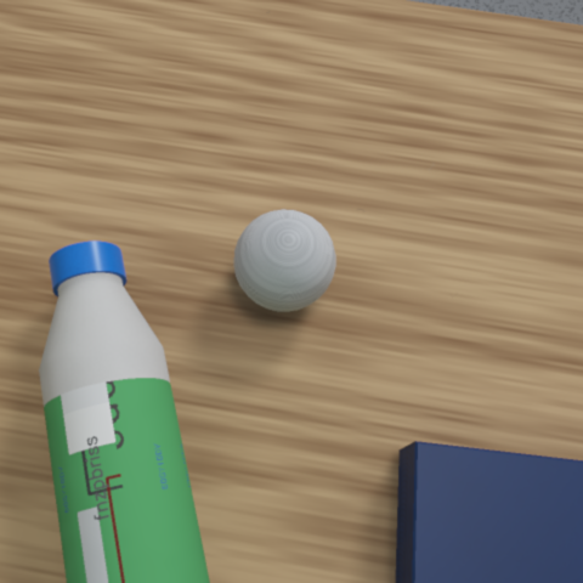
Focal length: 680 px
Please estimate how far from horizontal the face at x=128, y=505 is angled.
9 degrees.

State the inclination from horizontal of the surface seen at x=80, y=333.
23 degrees.

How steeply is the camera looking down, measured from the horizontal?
69 degrees.

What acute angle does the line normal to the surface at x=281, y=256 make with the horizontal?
69 degrees.

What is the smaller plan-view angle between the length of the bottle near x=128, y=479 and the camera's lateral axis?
75 degrees.

